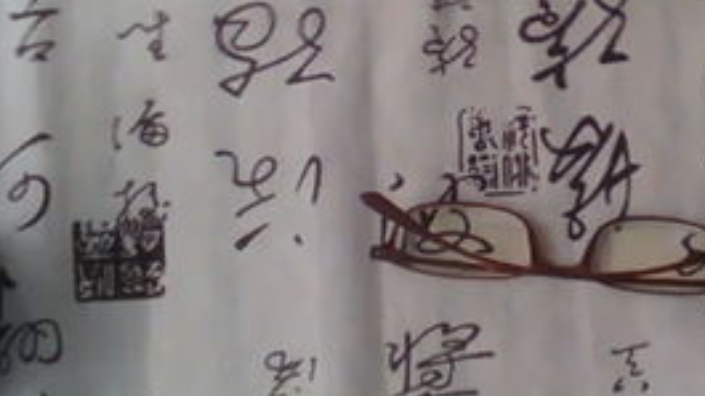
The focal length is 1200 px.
depth of the spot at pixel [355, 123]
Answer:
0.429 m
I want to know how far the spot at pixel [488, 330] is from the camera.
Answer:
0.427 m
From the camera, how far is the spot at pixel [538, 304]?
Answer:
0.423 m
The spot at pixel [200, 317] is less than 0.34 m from camera, true? Write 1 for yes and 0 for no.
Answer:
0
Guess how far the spot at pixel [328, 17] is from the lens.
Answer:
0.428 m
Compute the depth of the spot at pixel [152, 293] in camera coordinates.
Answer:
0.445 m
Please report the distance between the lens and the spot at pixel [336, 192].
Answer:
0.431 m
Straight-line distance, the spot at pixel [488, 330] to the spot at pixel [355, 123]?
Answer:
0.087 m
